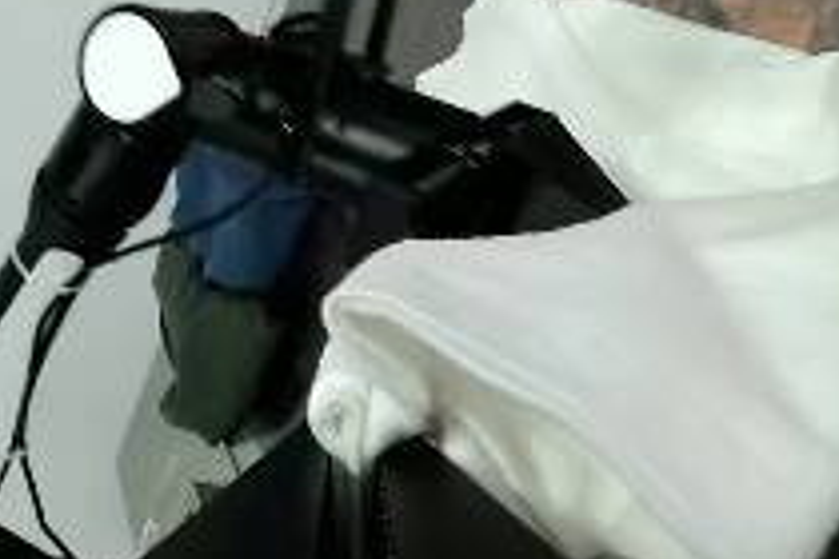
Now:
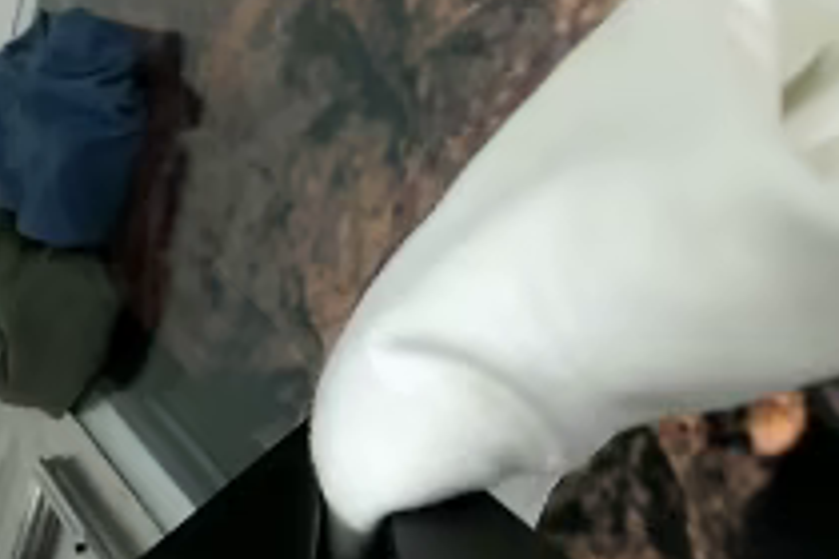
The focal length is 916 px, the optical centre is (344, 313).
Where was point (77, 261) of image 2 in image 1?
[244, 304]
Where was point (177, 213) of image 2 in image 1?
[335, 272]
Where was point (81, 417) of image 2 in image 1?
[232, 449]
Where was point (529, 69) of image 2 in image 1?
hidden
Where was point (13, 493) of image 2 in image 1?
[170, 512]
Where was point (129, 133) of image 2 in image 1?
[304, 198]
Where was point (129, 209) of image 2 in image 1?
[297, 266]
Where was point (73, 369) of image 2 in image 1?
[227, 399]
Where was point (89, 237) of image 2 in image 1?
[257, 284]
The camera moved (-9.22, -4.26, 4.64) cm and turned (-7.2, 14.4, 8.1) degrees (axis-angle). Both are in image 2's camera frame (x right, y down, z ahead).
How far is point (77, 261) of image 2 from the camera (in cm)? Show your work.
In image 1: (244, 304)
Lens distortion: small
Corrected for the turn = (244, 304) rotated by (7.2, -14.4, -8.1) degrees = (-11, 216)
Shift in x = -11 - 77 = -88 px
Pixels from centre = -11 - 344 = -355 px
Depth = (focal length · move right - pixels from centre · move ahead) / shift = (916 · (-9.22) - (-355) · 4.64) / (-88) = (-8445.52 - (-1647.2)) / (-88) = -6798.32 / (-88) = 77.3 cm
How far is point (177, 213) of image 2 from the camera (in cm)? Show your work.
In image 1: (335, 272)
Lens distortion: small
Corrected for the turn = (335, 272) rotated by (7.2, -14.4, -8.1) degrees = (83, 170)
Shift in x = 83 - 177 = -94 px
Pixels from centre = 83 - 344 = -261 px
Depth = (focal length · move right - pixels from centre · move ahead) / shift = (916 · (-9.22) - (-261) · 4.64) / (-94) = (-8445.52 - (-1211.04)) / (-94) = -7234.48 / (-94) = 77.0 cm
